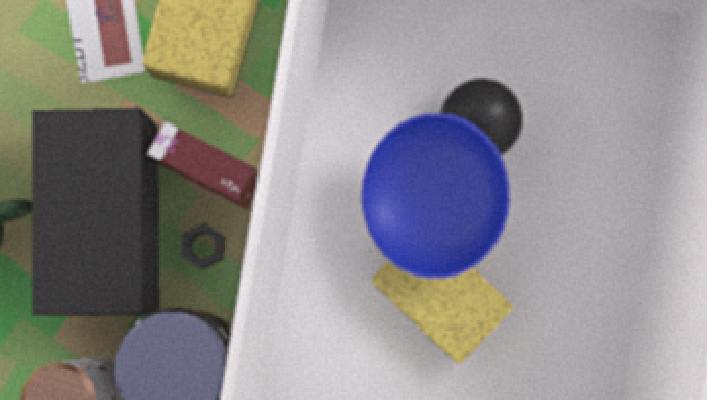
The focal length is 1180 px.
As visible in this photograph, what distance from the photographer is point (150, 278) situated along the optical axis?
0.913 m

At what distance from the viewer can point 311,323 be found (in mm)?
947

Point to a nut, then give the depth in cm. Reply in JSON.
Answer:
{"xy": [193, 235], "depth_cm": 94.1}

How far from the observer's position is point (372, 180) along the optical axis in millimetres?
911

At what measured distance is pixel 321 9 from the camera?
0.926 metres

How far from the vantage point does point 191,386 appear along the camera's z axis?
2.753ft

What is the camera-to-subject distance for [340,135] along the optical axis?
3.158 feet

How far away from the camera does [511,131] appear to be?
2.975ft

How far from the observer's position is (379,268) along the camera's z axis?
3.119 ft

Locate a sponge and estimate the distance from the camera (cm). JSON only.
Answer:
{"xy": [205, 17], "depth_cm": 93.7}
